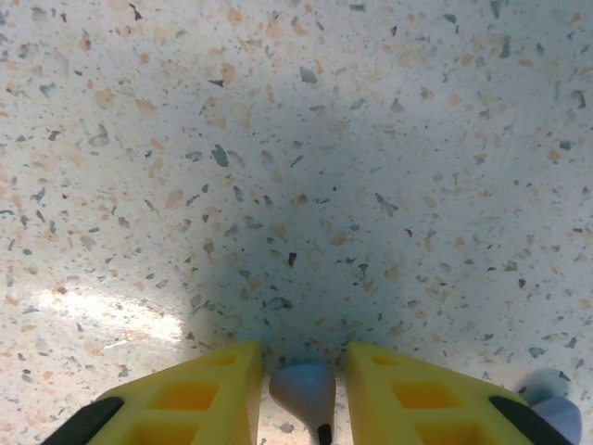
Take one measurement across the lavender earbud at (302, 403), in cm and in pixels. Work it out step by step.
Real size ≈ 1.4 cm
Edge pixels: (278, 403), (334, 403)
Apparent size = 334 − 278 = 56 px
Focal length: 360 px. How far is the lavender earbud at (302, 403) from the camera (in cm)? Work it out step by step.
Depth = focal length × real size / apparent size = 360 × 1.4 / 56 = 9.0 cm
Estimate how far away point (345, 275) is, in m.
0.090
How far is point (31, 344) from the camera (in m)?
0.090
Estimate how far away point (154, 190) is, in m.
0.083
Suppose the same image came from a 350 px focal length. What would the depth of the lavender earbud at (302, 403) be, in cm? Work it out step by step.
Depth = focal length × real size / apparent size = 350 × 1.4 / 56 = 8.7 cm
